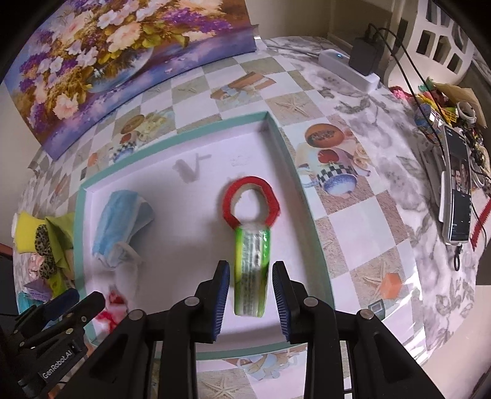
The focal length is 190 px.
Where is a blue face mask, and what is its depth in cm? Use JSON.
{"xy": [126, 212], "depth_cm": 18.3}
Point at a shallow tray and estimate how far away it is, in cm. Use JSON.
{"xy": [183, 175], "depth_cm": 20.9}
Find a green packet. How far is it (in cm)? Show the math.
Location: (253, 238)
Edge pixels: (234, 270), (268, 271)
Apparent span = sqrt((268 - 234)^2 + (271 - 270)^2) = 34 px
Physical span: about 2.2 cm
Depth = focal length * physical span / apparent span = 190 * 2.2 / 34 = 12.3 cm
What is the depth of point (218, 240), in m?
0.183
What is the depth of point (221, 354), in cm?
13.3
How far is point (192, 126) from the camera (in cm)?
23.3
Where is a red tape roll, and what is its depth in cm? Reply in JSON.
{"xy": [239, 186], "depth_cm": 17.9}
